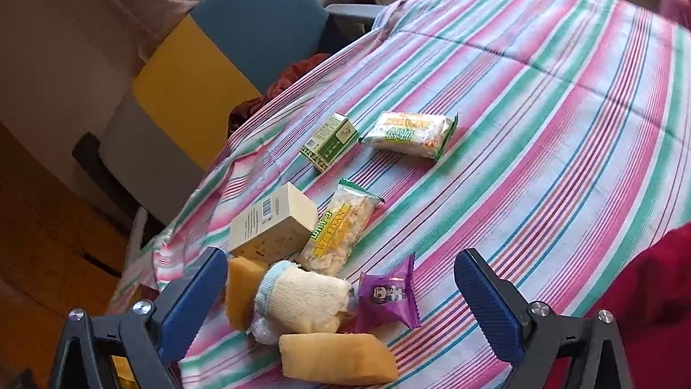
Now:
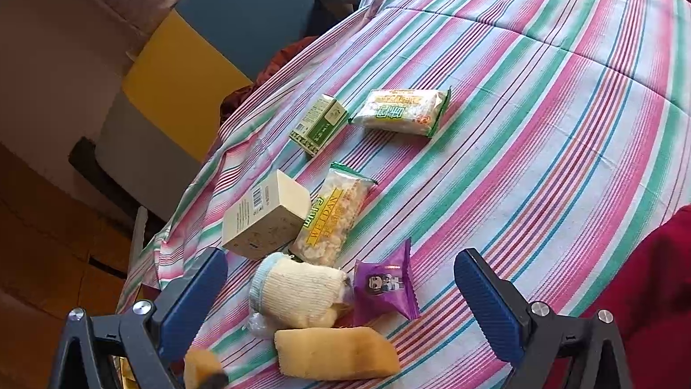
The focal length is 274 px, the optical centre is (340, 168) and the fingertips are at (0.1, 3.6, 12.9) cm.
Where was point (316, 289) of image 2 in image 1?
[322, 297]
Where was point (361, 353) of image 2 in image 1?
[363, 358]
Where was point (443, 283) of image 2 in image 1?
[442, 296]
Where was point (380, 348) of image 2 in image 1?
[381, 355]
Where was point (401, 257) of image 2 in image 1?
[404, 270]
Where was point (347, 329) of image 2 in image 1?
[351, 335]
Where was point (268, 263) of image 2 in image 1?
[277, 270]
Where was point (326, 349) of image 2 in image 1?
[330, 353]
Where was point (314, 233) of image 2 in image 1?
[320, 244]
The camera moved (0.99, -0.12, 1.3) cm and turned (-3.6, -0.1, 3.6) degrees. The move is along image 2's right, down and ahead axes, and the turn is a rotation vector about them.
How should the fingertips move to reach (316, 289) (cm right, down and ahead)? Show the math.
Same point in image 1: (322, 297)
Lens distortion: too large to triangulate
Depth by eye ≈ 18.2 cm
Right of the camera ≈ -1.7 cm
Down from the camera ≈ 8.6 cm
From the fingertips = (right, down, depth) − fingertips = (-1.7, 8.6, 18.2) − (0.1, 3.6, 12.9) = (-1.8, 5.0, 5.3) cm
Would the fingertips close on that exact spot? no
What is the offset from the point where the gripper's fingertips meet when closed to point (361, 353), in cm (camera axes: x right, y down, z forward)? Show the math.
Same point in image 1: (363, 358)
Lens distortion: too large to triangulate
Depth by eye ≈ 13.1 cm
Right of the camera ≈ 1.2 cm
Down from the camera ≈ 10.6 cm
From the fingertips = (right, down, depth) − fingertips = (1.2, 10.6, 13.1) − (0.1, 3.6, 12.9) = (1.1, 7.0, 0.2) cm
Would the fingertips close on that exact spot? no
